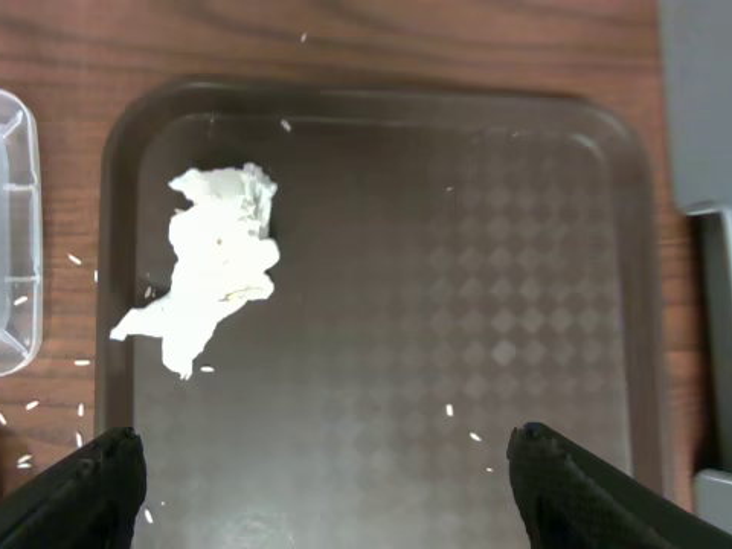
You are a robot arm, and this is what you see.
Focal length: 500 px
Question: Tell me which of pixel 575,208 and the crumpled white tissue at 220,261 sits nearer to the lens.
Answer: The crumpled white tissue at 220,261.

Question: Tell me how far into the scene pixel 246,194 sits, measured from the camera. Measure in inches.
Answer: 9in.

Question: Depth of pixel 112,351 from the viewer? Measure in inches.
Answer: 9in.

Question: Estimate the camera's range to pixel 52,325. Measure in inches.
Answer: 9in.

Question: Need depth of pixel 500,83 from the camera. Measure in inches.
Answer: 12in.

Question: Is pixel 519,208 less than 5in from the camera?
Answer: No.

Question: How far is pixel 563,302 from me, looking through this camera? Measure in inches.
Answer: 12in.

